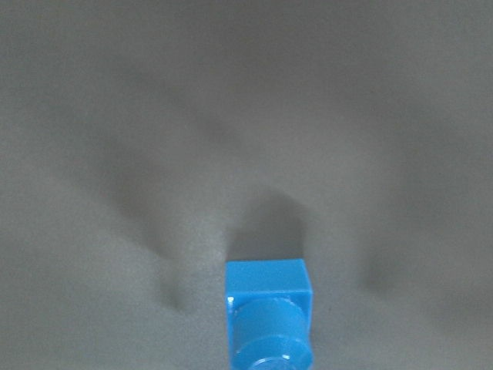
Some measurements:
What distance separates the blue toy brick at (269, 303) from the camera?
128 mm
